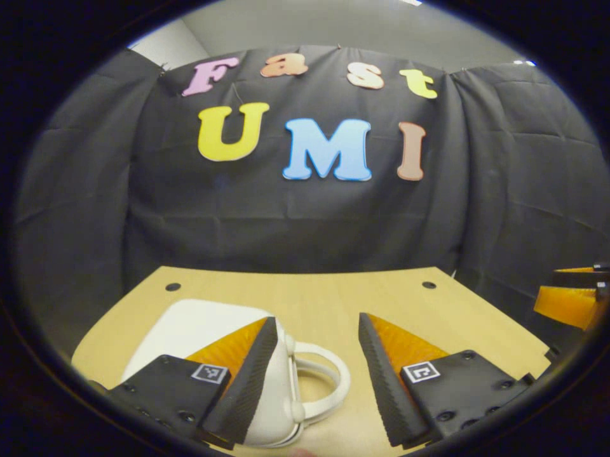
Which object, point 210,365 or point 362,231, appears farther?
point 362,231

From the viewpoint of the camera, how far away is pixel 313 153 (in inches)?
32.44

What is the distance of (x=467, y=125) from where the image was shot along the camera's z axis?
2.150 ft

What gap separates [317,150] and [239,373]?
0.888 meters

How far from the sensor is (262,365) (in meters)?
0.086

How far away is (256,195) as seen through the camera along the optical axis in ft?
2.850

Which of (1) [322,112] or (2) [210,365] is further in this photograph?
(1) [322,112]

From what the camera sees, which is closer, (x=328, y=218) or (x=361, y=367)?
(x=361, y=367)

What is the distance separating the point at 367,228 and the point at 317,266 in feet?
1.004

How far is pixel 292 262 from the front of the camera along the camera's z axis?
0.905 meters

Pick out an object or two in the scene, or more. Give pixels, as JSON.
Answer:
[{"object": "closed white hard-shell suitcase", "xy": [197, 329]}, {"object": "pale wooden table", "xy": [343, 298]}]

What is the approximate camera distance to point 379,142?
0.822m

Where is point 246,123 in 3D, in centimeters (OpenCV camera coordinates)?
(-27.9, -55.3, 80.0)

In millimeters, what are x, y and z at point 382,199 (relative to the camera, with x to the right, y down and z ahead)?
(362, -156, 892)

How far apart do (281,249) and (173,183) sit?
664mm

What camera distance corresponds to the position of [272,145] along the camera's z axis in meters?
0.841

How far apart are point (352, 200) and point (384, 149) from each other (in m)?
0.319

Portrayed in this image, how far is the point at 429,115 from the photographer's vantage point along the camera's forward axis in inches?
30.09
